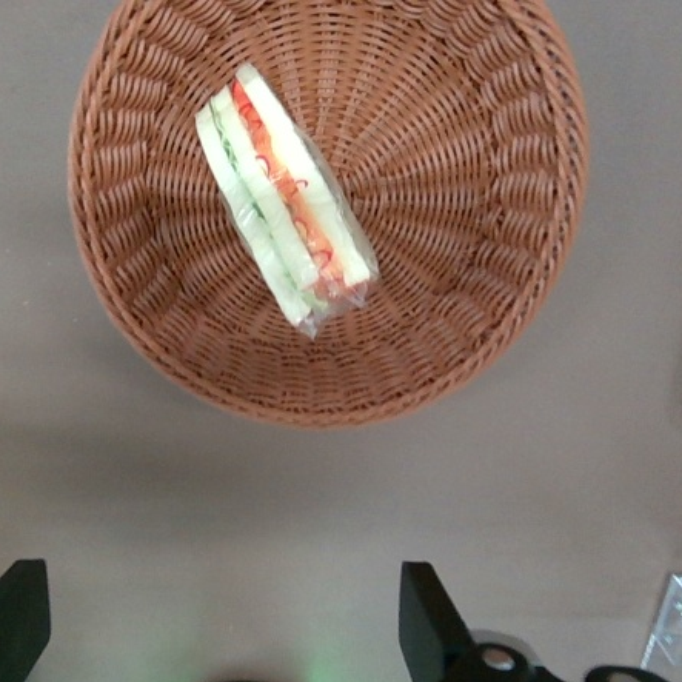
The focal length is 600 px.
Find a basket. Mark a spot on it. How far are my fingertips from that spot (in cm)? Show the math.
Where the fingertips would meet: pixel (229, 568), depth ≈ 16.3 cm
Basket: pixel (442, 108), depth ≈ 35.3 cm
Forward = object depth - fingertip depth = 35.3 - 16.3 = 19.0 cm
Right of the fingertips ≈ 11.2 cm
Down from the fingertips ≈ -21.2 cm
Distance = √(forward² + right² + down²) = √(19.0² + 11.2² + (-21.2)²) = 30.6 cm
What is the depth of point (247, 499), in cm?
50.2
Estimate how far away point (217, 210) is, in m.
0.381
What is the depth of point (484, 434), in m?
0.468
